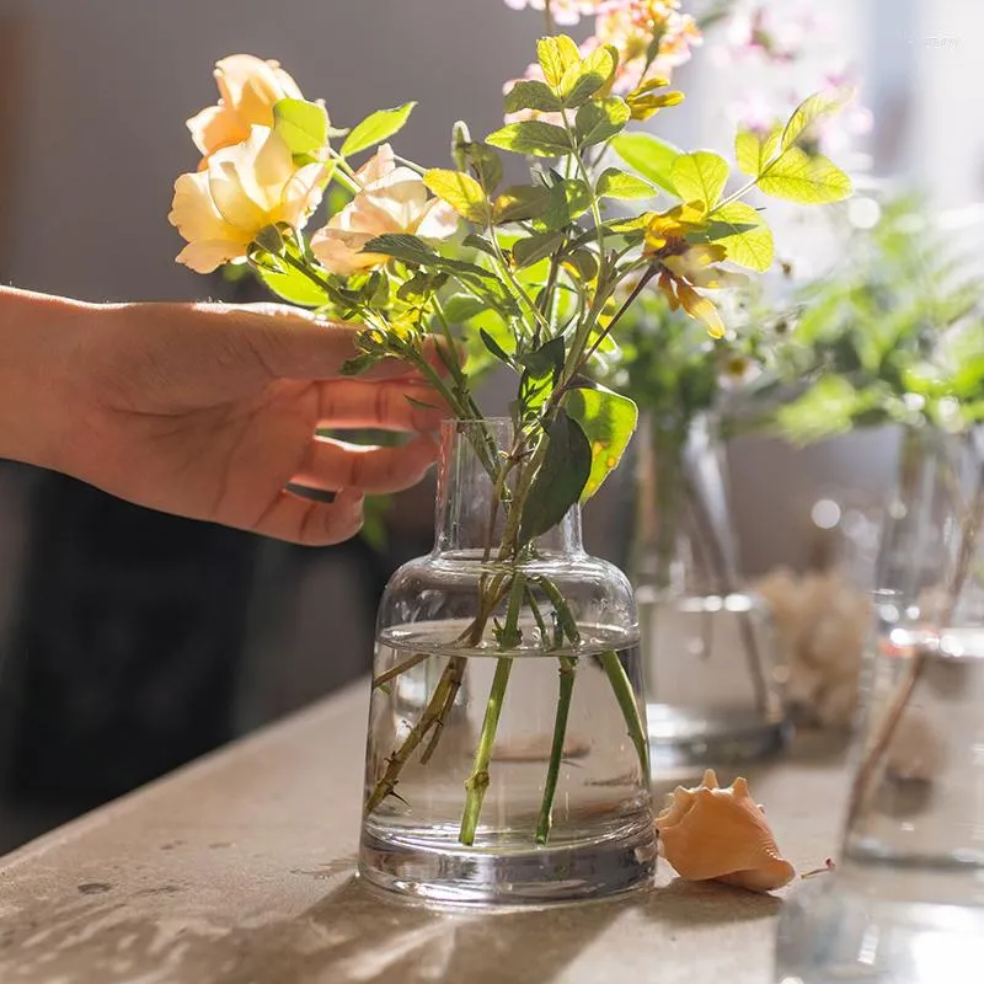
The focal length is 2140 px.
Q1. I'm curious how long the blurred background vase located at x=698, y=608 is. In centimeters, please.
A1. 15.9 centimeters

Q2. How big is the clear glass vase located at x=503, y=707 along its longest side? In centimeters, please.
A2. 15.1 centimeters

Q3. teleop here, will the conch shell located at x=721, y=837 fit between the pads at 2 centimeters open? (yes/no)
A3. no

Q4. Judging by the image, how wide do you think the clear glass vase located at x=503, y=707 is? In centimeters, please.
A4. 8.5 centimeters

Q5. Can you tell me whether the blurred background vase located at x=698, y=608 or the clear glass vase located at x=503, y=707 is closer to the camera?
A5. the clear glass vase

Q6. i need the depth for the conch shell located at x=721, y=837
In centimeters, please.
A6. 69.1 centimeters

